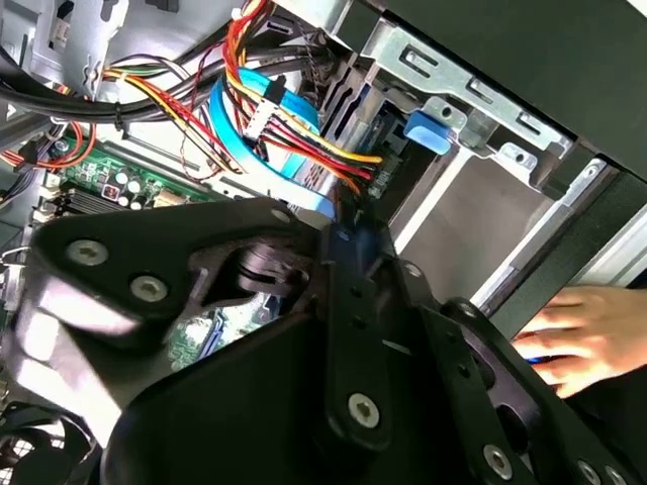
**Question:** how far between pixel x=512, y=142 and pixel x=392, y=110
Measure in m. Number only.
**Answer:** 0.046

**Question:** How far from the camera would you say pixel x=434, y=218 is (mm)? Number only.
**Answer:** 271

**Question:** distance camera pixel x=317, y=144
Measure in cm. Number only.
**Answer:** 14.4

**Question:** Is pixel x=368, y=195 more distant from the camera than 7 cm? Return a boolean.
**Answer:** True

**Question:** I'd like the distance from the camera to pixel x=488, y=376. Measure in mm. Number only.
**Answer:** 103

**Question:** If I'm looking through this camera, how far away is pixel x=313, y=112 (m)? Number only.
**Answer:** 0.190

